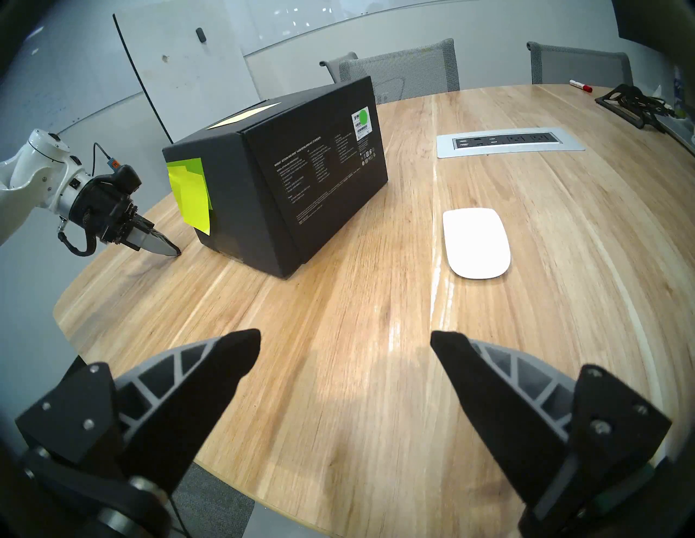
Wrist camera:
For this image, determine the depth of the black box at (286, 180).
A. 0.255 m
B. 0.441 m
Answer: A
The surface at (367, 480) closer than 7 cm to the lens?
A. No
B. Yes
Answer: A
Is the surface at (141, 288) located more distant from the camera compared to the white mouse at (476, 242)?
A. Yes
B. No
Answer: A
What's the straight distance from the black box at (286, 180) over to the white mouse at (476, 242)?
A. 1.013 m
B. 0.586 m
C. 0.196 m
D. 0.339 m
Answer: C
